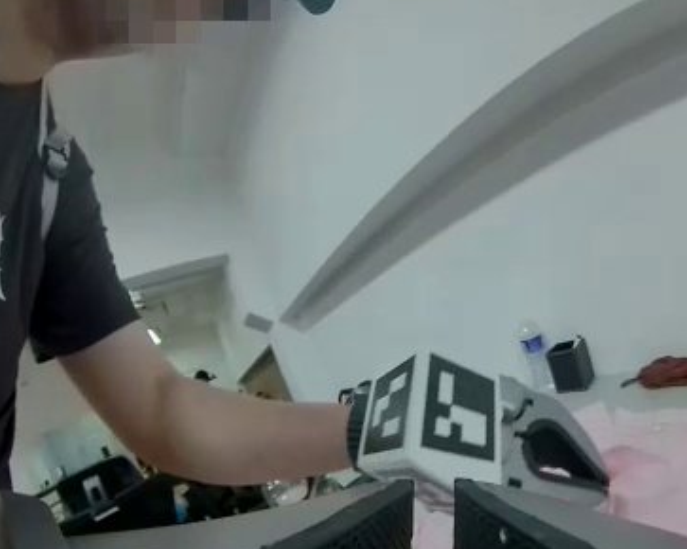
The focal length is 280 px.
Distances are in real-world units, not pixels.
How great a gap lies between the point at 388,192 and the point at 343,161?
28.6cm

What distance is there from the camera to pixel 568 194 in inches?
22.34

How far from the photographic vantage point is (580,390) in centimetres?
50.7

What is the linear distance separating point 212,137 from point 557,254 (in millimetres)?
2739

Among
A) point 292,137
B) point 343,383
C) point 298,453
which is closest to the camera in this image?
point 298,453

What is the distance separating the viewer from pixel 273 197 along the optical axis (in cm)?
176.6

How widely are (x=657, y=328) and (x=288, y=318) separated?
210.2 cm

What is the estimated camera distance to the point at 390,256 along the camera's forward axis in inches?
46.32

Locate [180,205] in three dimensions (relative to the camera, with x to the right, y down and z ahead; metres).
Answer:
(-1.315, -0.584, 2.350)

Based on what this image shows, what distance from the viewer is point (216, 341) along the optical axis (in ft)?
16.11

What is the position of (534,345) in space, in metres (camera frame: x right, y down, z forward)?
(0.514, 0.177, 0.644)

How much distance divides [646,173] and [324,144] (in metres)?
1.09

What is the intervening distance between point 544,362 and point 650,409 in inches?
13.27

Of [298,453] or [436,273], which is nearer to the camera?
[298,453]

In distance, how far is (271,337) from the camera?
2349 millimetres

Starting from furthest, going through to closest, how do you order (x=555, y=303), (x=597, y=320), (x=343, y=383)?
(x=343, y=383), (x=555, y=303), (x=597, y=320)

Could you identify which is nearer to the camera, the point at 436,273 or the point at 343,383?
the point at 436,273

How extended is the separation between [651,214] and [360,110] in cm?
90.5

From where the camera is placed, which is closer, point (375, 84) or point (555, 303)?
point (555, 303)

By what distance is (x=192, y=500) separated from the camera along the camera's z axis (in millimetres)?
1647

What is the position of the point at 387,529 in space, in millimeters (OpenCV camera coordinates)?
(9, 82, 70)

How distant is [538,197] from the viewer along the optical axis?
0.64 meters

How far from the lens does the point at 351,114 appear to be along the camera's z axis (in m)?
1.02
